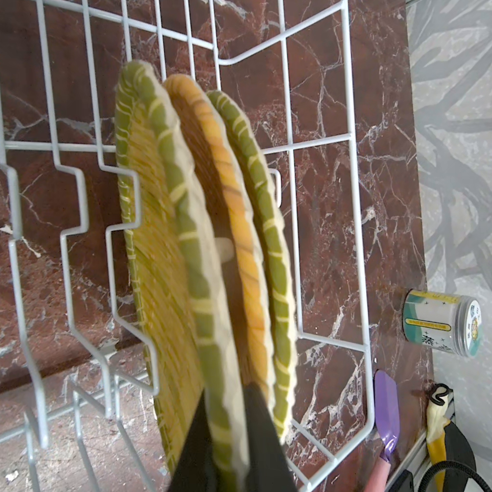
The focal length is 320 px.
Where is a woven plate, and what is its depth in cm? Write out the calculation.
Location: (208, 143)
Edges: (189, 77), (273, 390)
Apparent span = √((273 - 189)² + (390 - 77)²) = 324 px
Real span ≈ 10.1 cm
Depth = focal length × real span / apparent span = 320 × 10.1 / 324 = 10.0 cm
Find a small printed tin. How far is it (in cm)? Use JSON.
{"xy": [441, 318], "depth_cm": 48.2}
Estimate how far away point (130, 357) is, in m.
0.241
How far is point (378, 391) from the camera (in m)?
0.458
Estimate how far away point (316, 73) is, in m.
0.392
